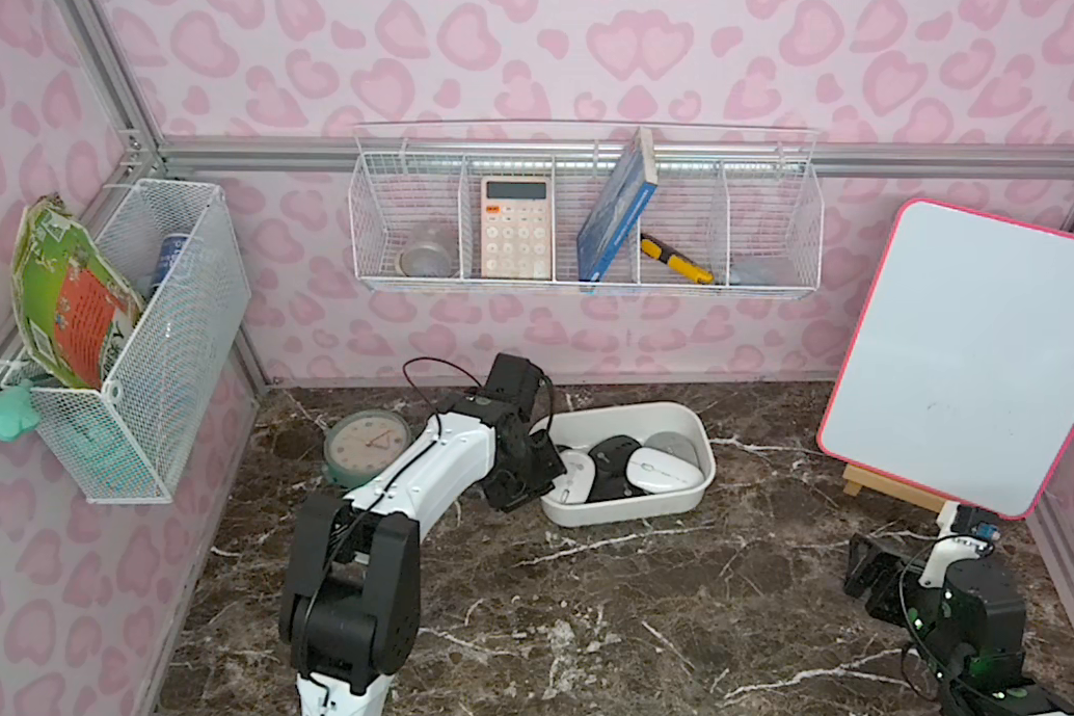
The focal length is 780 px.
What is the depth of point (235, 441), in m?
1.220
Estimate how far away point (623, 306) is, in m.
1.176
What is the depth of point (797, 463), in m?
1.125
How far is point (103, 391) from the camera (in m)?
0.697
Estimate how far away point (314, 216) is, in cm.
105.8
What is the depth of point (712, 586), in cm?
99.9
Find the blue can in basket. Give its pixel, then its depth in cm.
(170, 243), 89.5 cm
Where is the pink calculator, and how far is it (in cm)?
(515, 209), 96.2 cm
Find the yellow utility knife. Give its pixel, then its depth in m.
(674, 261), 0.991 m
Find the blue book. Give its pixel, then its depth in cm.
(619, 207), 90.7 cm
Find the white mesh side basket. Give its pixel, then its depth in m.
(133, 439), 0.744 m
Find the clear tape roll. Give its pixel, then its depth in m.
(421, 259), 0.996 m
